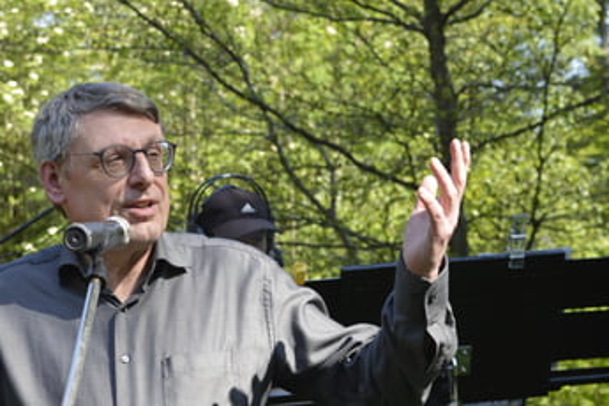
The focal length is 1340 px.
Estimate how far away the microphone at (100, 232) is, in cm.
239.6
